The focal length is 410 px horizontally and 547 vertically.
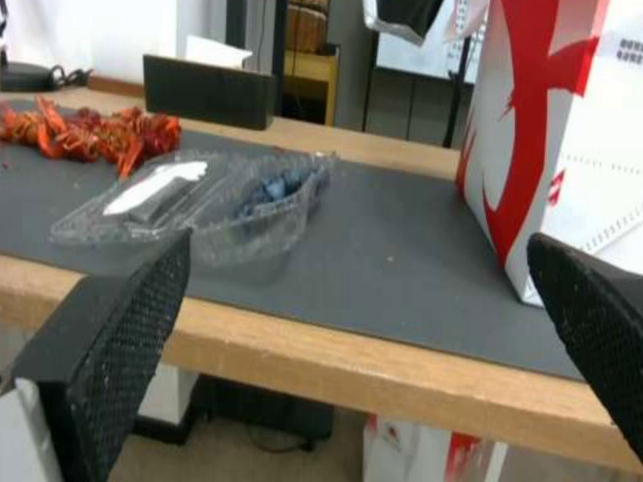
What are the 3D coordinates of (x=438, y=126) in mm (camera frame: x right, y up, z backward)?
(792, 580, -2719)

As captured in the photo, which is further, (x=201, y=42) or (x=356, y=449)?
(x=356, y=449)

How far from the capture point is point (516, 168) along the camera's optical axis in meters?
0.363

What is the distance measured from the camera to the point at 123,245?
0.327 meters

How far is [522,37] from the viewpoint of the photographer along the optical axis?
1.174 feet

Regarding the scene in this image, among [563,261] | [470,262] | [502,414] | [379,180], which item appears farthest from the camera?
[379,180]

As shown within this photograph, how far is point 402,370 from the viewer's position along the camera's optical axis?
0.256 m

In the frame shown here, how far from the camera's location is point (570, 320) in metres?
0.102

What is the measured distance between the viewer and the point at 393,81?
2.670 metres

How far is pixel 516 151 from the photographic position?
0.364 meters

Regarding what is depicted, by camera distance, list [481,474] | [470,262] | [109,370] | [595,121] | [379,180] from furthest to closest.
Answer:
[481,474] → [379,180] → [470,262] → [595,121] → [109,370]

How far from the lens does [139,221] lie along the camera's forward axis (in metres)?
0.335

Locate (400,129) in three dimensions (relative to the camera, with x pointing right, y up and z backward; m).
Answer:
(0.540, 0.576, -2.762)

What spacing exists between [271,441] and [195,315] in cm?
104.4

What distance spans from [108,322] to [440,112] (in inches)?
110.99

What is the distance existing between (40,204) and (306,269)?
0.250 meters

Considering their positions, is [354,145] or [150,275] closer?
[150,275]

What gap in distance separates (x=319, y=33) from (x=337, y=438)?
70.53 inches

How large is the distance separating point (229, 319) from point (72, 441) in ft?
0.682

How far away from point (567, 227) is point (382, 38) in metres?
2.260

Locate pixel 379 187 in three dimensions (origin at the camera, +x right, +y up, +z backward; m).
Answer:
(0.079, 0.055, -0.553)

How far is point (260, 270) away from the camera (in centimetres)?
32.7

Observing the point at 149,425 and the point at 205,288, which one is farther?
the point at 149,425
